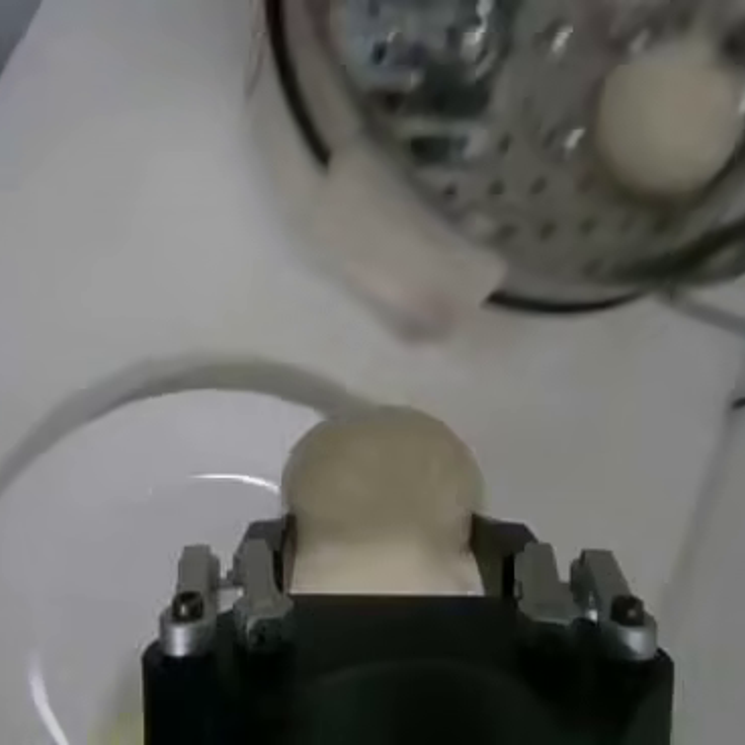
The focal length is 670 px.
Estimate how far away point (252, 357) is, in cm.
44.5
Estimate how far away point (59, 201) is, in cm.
41.6
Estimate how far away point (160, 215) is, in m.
0.432
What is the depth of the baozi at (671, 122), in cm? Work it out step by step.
Actual size ≈ 7.4 cm
Edges: (639, 57), (703, 186)
Apparent size = √((703 - 639)² + (186 - 57)²) = 144 px
Distance = focal length · actual size / apparent size = 670 · 7.4 / 144 = 34.4 cm
